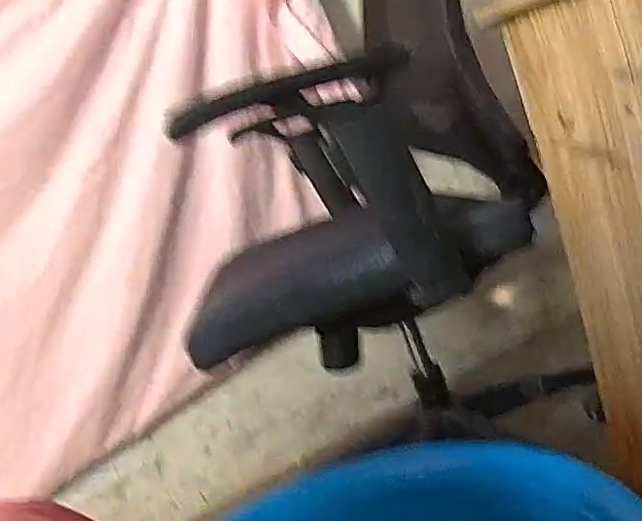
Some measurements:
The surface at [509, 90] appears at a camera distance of 65.5 cm.
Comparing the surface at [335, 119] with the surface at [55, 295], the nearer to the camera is the surface at [335, 119].
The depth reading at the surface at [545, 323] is 141.3 cm.
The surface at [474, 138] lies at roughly 65.4 cm from the camera.
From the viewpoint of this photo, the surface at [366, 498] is 31.1 cm away.
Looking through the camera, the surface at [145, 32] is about 112.4 cm away.
